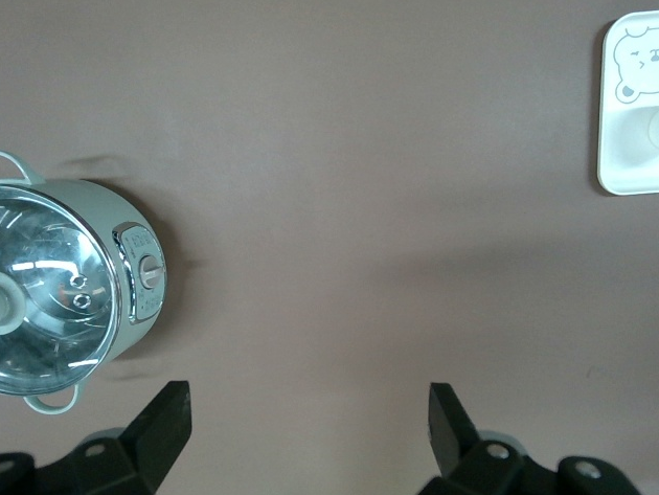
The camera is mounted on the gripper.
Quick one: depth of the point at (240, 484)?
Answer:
approx. 63.2 cm
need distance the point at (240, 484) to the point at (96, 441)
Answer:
approx. 62.0 cm
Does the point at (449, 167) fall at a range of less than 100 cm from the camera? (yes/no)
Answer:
yes
